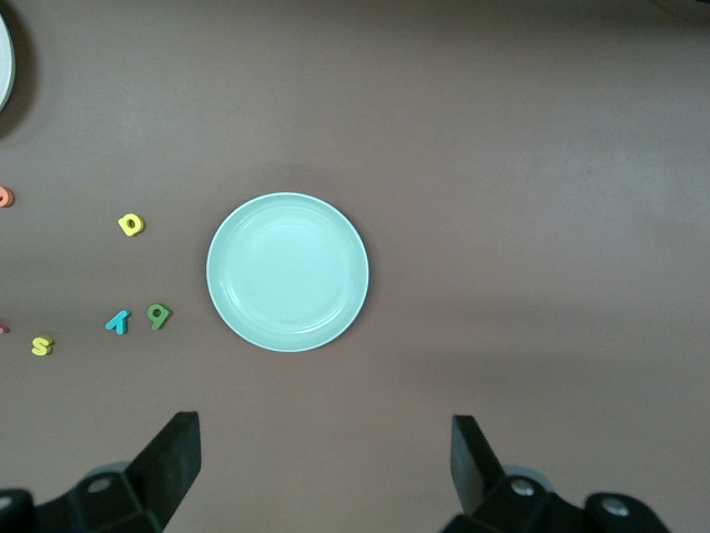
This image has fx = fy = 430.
- Quick one: is the blue plate near <286, 260> leftward of the tool tip?
(A) No (B) Yes
- B
- wrist camera: gripper needs up or down to point at the blue plate near <286, 260>?
(A) up (B) down
- A
- In the approach direction, what's the distance between the fingertips and the blue plate near <286, 260>?
(A) 38.8 cm (B) 145.8 cm (C) 75.2 cm
- A
